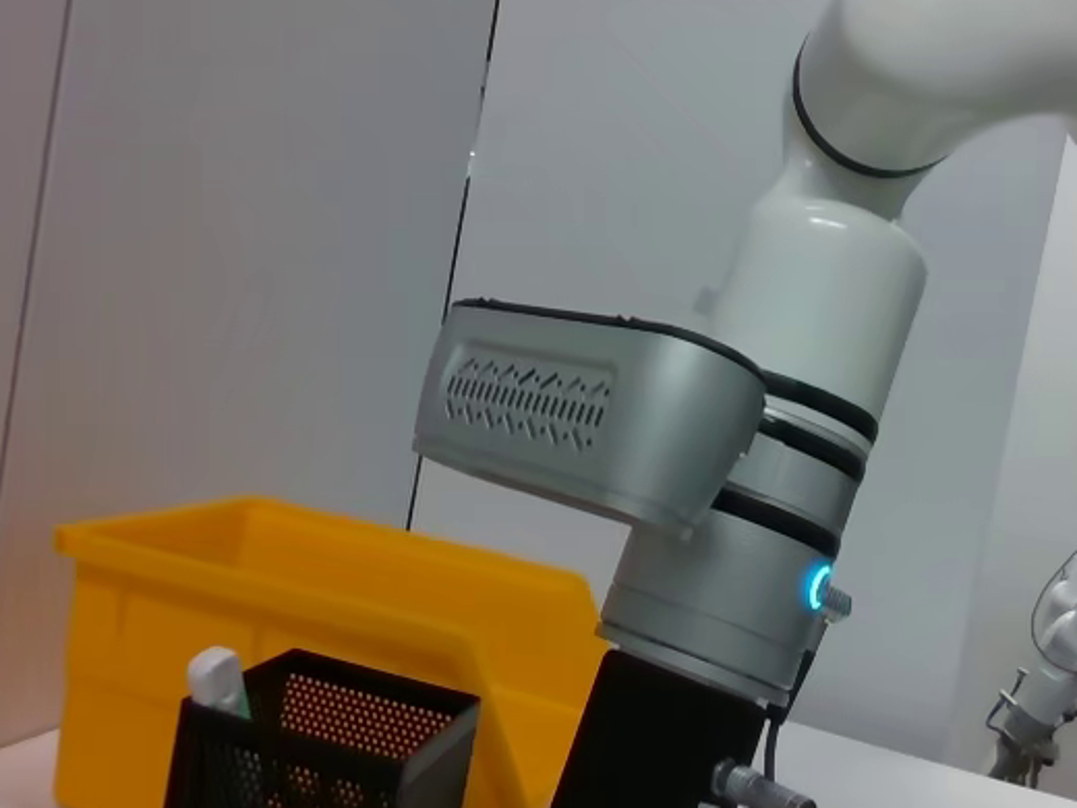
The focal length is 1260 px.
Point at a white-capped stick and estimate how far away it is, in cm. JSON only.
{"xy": [216, 680], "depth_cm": 37.5}
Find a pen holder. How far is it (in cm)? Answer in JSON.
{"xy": [328, 786], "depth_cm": 36.4}
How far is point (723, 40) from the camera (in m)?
0.871
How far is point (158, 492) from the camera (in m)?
0.653
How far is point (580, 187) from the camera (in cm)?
89.9
